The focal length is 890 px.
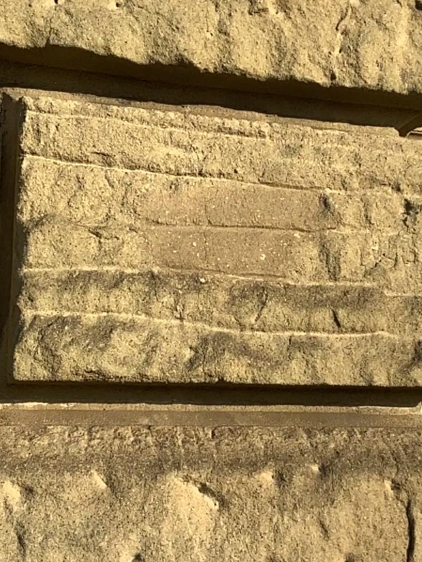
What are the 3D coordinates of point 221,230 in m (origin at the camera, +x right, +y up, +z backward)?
(0.02, 0.08, -1.40)

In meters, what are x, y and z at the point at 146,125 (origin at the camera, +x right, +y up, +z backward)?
(-0.10, 0.25, -1.41)

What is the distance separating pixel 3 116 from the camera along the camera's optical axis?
1326 millimetres

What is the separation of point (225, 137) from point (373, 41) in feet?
1.07

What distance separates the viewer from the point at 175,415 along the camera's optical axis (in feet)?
4.46

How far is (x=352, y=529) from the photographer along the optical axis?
4.38 ft

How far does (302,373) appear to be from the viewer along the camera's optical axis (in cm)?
137

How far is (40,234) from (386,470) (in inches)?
24.6

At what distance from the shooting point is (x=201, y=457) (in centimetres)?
130

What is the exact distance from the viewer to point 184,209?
1393 millimetres

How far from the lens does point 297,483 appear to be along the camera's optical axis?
1321mm

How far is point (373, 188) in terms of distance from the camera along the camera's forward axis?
1.50 meters

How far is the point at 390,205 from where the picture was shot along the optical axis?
4.94ft

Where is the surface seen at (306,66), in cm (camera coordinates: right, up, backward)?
(16, 36, -149)
